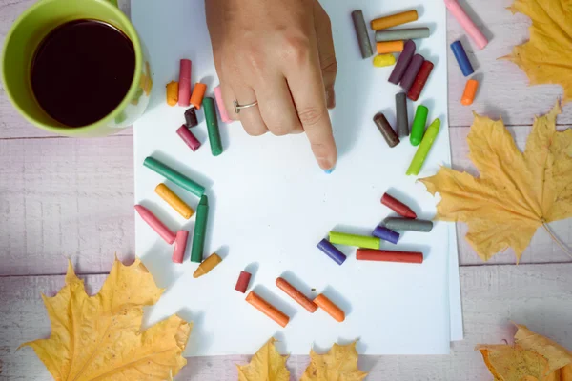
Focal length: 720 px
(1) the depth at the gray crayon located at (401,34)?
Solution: Maybe 0.487 m.
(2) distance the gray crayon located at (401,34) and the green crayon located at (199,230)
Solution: It's about 0.189 m.
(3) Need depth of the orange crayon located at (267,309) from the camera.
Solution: 0.480 m.
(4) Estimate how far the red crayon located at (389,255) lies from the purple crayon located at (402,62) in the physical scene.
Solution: Roughly 0.130 m in a straight line.
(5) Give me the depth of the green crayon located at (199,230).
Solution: I'd estimate 0.479 m.
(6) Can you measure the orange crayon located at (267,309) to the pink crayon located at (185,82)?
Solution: Straight line: 0.160 m.
